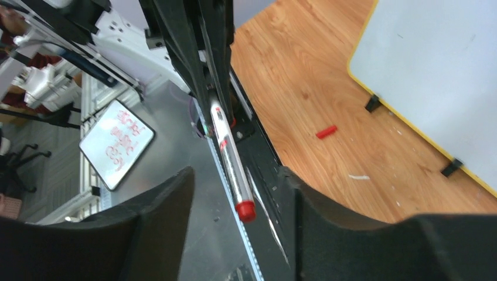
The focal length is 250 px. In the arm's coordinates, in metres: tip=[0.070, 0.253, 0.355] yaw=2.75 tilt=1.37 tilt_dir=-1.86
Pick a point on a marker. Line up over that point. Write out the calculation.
Marker: at (235, 172)
Spot straight below the gripper: (236, 172)
Gap right in the image ≈ 0.003 m
Gap up in the image ≈ -0.003 m
Image right, in the arm's axes = (cos(yaw), sin(yaw)) = (cos(2.75), sin(2.75)) = (-0.924, 0.382)
Image up, in the arm's axes = (-sin(yaw), cos(yaw)) = (-0.382, -0.924)
Move = gap right · image right + gap up · image up = 0.003 · (-0.924, 0.382) + (-0.003) · (-0.382, -0.924) = (-0.002, 0.004) m
Target = tip + move = (0.070, 0.253) + (-0.002, 0.004) = (0.068, 0.257) m
Length of the move = √((-0.002)² + 0.004²) = 0.004 m
Lined up before moving (within 0.02 m)? 0.004 < 0.02, so yes
